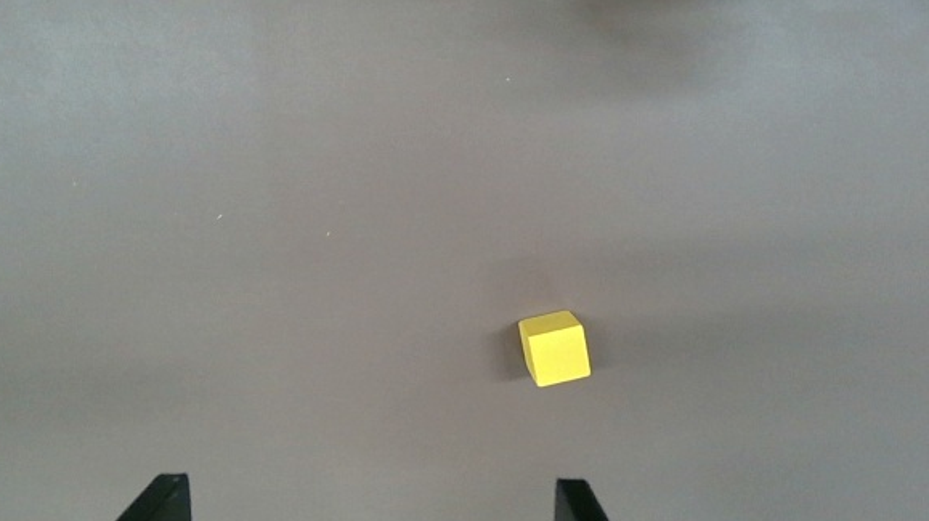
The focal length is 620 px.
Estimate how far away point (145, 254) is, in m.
0.568
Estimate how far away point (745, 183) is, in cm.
56.8
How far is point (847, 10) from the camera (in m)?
0.536
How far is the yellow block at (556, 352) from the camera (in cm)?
56.6
